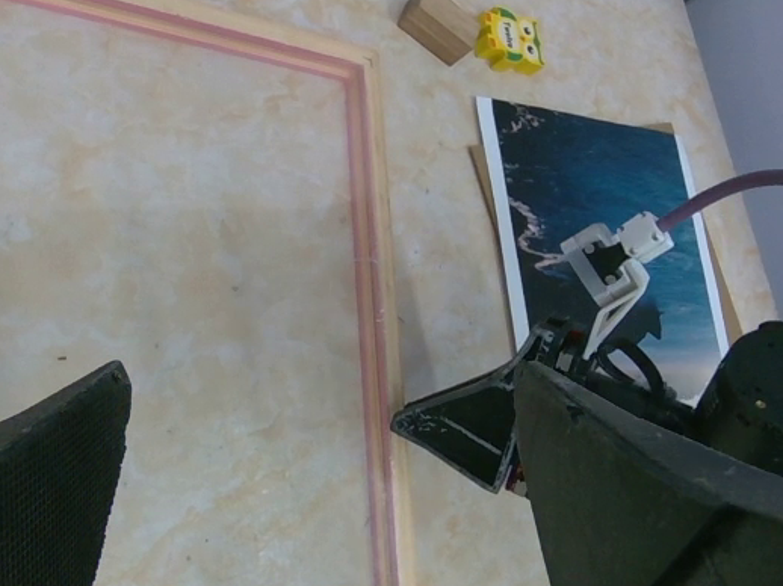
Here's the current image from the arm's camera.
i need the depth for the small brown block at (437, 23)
Roughly 53.1 cm.
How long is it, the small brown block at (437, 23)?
6.5 cm, roughly.
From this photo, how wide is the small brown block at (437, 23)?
Around 4.1 cm, I'd say.
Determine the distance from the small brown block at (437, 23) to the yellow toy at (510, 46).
Looks like 8.7 cm.
